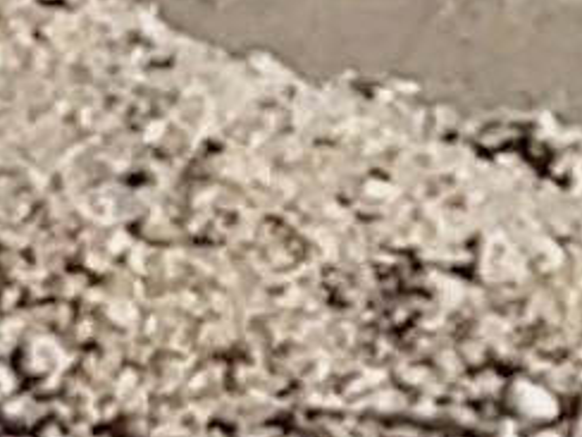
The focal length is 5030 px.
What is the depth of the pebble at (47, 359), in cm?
553.9
